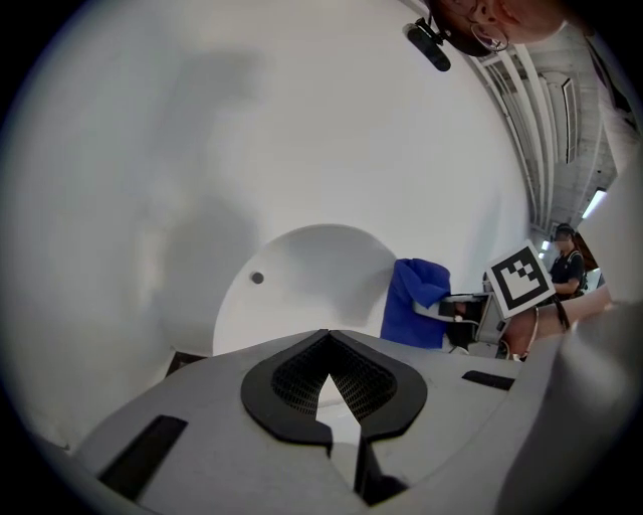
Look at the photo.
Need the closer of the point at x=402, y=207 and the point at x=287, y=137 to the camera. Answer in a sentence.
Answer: The point at x=287, y=137 is nearer.
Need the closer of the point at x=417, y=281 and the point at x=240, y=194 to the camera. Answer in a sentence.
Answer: The point at x=417, y=281 is nearer.
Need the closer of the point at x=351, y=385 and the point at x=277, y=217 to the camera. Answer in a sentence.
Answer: The point at x=351, y=385 is nearer.
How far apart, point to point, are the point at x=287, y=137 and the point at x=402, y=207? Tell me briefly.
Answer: Roughly 52.6 cm.
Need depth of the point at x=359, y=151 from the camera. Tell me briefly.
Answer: About 47.6 cm.
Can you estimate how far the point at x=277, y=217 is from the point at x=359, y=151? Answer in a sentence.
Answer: My estimate is 37.4 cm.
